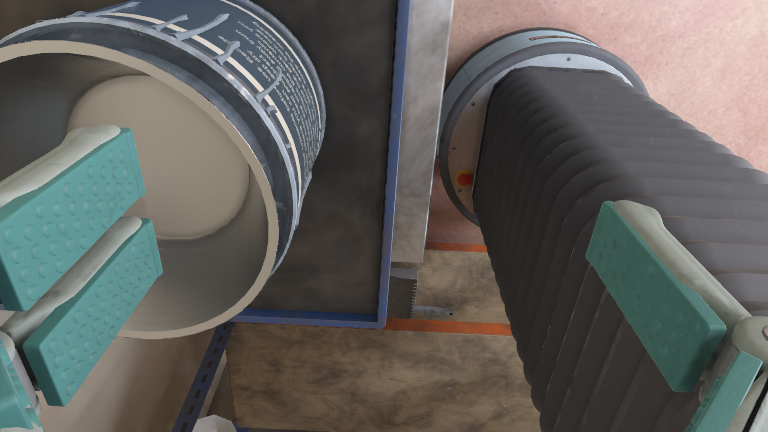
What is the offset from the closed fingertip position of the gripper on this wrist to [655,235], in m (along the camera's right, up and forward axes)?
(0.066, -0.004, -0.020)

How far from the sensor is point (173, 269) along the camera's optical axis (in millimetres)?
291

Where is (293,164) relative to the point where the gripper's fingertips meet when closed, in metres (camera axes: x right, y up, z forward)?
(-0.044, 0.027, 0.119)

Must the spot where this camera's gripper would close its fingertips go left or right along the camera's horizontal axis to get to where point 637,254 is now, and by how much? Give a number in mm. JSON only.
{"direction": "right", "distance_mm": 61}

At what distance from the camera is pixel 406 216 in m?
0.447

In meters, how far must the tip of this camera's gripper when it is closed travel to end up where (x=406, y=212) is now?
0.313

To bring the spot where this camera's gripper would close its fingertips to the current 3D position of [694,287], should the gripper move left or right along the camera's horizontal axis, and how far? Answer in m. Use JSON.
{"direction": "right", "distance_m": 0.065}

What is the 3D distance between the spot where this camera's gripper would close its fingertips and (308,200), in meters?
0.277

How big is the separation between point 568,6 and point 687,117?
1.569ft

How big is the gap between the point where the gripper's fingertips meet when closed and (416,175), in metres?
0.296

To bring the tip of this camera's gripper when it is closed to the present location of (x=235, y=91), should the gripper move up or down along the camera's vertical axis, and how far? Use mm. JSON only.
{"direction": "up", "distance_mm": 57}

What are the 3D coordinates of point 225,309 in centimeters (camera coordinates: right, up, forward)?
(-8.4, -5.0, 25.9)

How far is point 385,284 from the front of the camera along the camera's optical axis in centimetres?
43.4

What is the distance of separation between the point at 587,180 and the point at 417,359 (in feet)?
2.412

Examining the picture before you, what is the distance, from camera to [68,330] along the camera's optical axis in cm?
10.1

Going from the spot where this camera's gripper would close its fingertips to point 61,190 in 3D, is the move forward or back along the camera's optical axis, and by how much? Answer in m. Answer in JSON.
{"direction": "back", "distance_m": 0.037}

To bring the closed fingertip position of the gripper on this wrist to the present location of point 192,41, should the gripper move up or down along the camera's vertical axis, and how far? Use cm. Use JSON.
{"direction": "up", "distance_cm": 8.0}

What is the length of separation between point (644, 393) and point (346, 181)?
0.314 metres

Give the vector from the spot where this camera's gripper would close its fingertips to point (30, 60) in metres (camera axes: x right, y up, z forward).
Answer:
(-0.142, 0.064, 0.067)

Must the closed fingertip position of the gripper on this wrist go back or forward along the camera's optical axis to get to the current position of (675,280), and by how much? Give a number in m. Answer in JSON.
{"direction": "back", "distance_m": 0.033}
